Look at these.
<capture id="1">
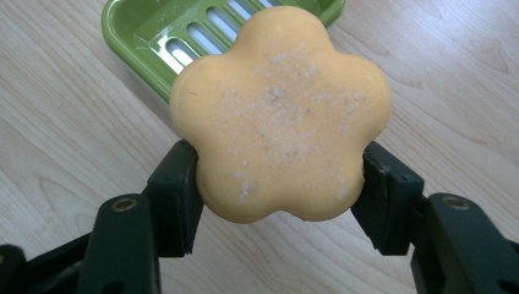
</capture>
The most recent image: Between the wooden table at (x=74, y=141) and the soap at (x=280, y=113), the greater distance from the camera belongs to the wooden table.
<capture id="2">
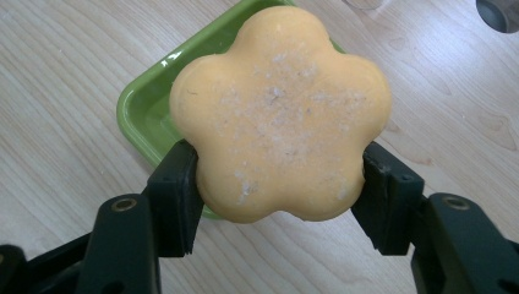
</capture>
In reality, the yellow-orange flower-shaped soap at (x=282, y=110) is 60 millimetres wide.
